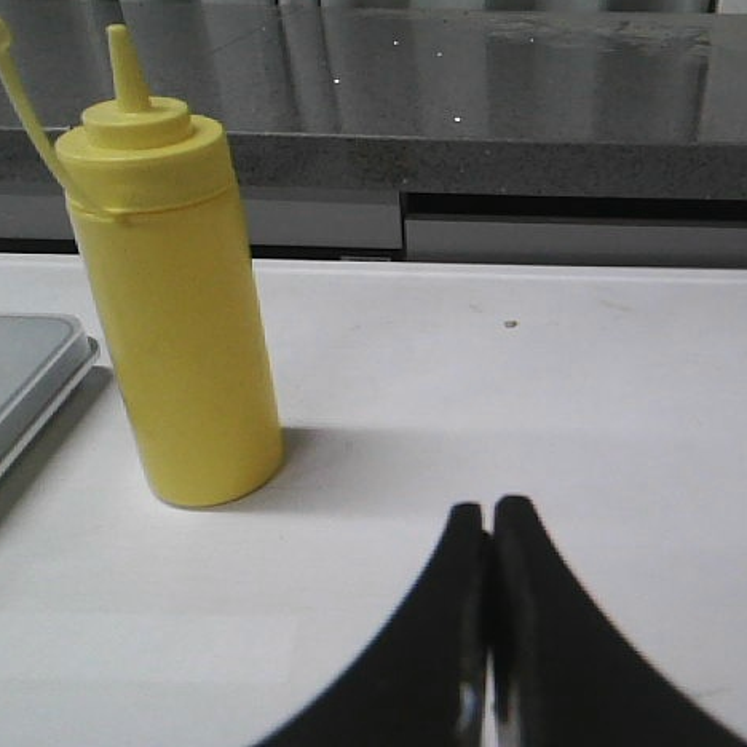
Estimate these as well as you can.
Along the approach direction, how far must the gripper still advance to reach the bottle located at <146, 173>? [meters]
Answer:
0.182 m
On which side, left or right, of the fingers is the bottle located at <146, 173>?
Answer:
left
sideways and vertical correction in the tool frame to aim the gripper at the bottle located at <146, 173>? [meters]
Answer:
0.125 m left, 0.030 m up
